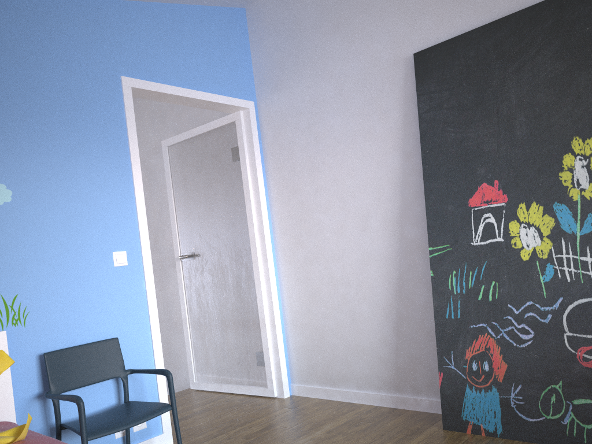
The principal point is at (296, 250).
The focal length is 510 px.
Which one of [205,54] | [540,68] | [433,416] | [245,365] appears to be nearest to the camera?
[540,68]

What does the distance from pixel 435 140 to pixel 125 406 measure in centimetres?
211

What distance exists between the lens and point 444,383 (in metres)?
2.64

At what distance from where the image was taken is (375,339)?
316 centimetres

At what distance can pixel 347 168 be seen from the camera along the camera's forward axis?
3.22 m

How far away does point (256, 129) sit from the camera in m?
3.67

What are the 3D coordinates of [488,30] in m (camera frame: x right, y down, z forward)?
(0.95, -1.09, 2.54)

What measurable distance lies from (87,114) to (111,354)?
1.29 meters

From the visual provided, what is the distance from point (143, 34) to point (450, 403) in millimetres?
2730

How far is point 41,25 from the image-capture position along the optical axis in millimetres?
2630

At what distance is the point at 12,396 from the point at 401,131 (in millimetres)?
2390

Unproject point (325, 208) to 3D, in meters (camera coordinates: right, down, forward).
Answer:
(0.19, -0.27, 3.36)

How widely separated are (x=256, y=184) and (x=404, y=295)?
1346mm

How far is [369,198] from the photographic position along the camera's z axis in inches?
123

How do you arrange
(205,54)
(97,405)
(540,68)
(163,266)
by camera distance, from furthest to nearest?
1. (163,266)
2. (205,54)
3. (97,405)
4. (540,68)

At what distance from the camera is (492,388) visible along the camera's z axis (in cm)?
247

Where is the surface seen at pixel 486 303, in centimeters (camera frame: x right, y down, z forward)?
(93, 26, 251)

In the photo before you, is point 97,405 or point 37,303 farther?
point 97,405

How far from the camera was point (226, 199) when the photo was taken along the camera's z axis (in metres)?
3.83

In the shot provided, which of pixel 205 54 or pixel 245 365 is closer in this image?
pixel 205 54

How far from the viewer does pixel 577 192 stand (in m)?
2.24

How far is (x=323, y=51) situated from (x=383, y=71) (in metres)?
0.49
